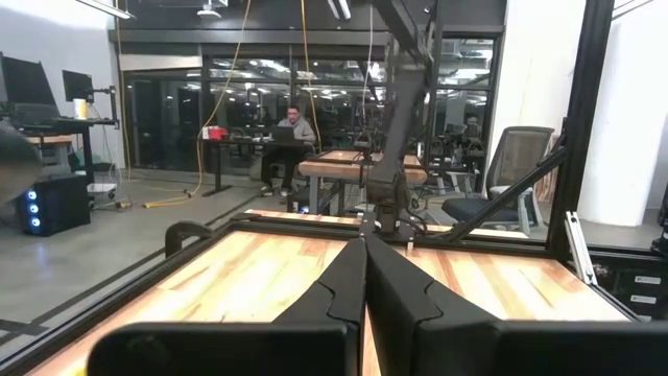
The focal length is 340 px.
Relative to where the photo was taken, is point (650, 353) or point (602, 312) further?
point (602, 312)

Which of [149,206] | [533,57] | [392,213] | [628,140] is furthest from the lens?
[149,206]

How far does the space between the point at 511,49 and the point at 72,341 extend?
4381 mm

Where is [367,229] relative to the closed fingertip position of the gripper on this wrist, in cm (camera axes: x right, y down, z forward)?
(6.3, 6.8, 67.1)

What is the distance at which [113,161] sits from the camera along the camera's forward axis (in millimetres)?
4624

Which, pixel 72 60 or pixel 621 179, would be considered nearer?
pixel 621 179

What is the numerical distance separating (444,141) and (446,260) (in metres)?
1.922

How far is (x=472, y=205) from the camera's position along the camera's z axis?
92.54 inches

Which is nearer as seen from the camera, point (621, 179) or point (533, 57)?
point (621, 179)

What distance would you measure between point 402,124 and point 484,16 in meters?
4.035

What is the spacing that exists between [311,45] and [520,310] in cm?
452.7

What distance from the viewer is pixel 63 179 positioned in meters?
3.090

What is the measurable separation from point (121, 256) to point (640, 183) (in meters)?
4.742

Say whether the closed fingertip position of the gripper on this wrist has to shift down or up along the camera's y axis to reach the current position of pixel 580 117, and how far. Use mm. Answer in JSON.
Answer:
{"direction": "up", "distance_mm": 162}

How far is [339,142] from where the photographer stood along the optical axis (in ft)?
14.028

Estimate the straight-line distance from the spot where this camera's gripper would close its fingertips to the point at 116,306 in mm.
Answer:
493

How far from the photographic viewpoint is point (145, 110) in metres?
4.967

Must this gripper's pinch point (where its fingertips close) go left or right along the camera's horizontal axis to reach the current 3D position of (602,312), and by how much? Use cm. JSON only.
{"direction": "right", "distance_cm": 39.8}

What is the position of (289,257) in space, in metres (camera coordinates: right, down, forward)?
(-0.092, 0.131, 0.671)

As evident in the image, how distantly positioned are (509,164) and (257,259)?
2.244 meters

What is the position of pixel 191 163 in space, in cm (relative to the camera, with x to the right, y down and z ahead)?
(-215.5, -41.6, 502.1)

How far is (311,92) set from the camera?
14.865 feet

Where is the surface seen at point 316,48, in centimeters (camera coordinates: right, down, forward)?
(-25.6, -188.9, 446.0)

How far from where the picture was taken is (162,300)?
494 mm

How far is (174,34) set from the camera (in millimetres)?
4698

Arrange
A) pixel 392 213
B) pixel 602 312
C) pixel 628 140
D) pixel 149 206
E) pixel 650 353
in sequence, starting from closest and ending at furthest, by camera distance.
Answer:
pixel 650 353 < pixel 602 312 < pixel 392 213 < pixel 628 140 < pixel 149 206

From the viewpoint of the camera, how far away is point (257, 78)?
4.653 meters
